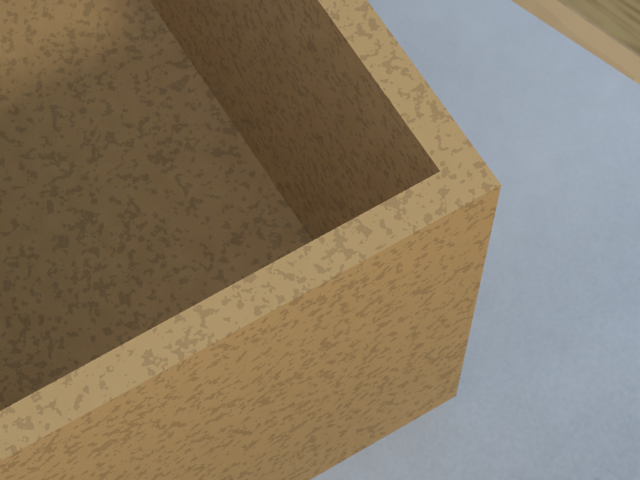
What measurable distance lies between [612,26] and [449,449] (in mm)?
988

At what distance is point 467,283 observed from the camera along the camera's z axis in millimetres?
515

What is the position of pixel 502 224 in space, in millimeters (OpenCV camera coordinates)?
(49, -4, 605)

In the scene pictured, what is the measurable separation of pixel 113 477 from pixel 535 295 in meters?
0.152

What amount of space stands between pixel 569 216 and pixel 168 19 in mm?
123

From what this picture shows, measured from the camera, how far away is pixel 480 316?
1.946 ft

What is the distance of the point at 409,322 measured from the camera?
0.515m

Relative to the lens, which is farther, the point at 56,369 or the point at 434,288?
the point at 56,369

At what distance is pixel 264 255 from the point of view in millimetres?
596

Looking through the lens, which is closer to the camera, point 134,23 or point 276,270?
point 276,270

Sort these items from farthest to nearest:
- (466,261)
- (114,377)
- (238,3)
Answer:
1. (238,3)
2. (466,261)
3. (114,377)

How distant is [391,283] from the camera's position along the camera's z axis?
48.7 centimetres

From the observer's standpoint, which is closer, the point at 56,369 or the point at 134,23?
the point at 56,369

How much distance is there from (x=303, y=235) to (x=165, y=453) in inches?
4.64

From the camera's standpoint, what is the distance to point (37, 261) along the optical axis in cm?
59.4

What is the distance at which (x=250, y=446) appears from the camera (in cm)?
52.4

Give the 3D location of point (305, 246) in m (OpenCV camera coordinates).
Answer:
(-0.003, 0.001, 0.468)

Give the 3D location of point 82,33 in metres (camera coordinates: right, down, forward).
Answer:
(-0.066, -0.057, 0.624)

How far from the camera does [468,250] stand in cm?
49.7

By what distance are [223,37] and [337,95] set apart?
0.072 meters

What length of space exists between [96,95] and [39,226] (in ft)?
0.139

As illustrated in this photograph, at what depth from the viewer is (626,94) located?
2.046ft

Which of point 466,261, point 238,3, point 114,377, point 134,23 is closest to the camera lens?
point 114,377
